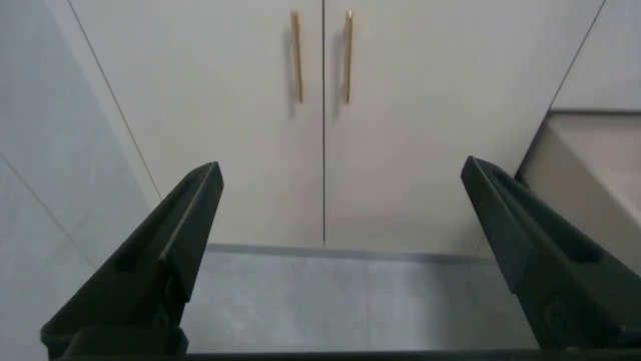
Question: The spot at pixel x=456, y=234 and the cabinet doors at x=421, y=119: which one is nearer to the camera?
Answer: The cabinet doors at x=421, y=119

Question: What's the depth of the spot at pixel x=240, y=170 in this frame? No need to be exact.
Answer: Around 28 inches

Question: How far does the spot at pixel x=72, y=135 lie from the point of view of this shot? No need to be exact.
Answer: Around 22 inches

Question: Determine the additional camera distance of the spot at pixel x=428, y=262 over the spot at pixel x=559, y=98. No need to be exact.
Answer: Around 17 inches

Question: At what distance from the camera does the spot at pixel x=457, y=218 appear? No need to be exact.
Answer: Around 30 inches

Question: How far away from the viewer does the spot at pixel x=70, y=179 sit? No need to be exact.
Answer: Around 22 inches

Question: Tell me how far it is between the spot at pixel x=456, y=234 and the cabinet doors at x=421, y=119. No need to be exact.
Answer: Around 14 inches

